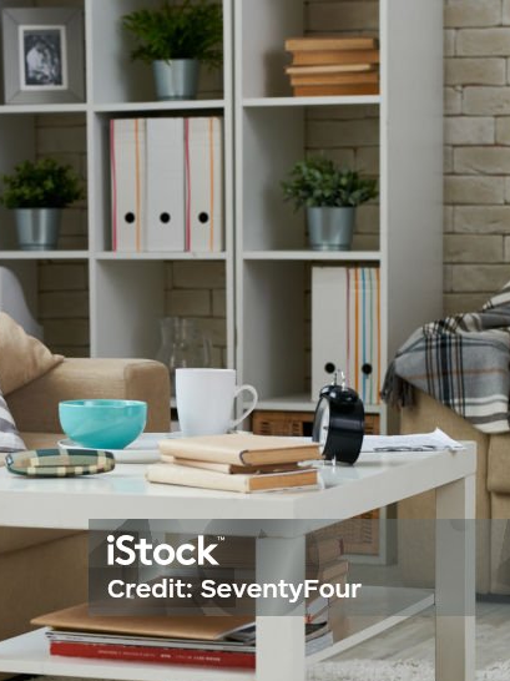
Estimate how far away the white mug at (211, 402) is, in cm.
421.9
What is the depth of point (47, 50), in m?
7.823
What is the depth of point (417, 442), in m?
4.316
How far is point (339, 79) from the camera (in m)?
7.045
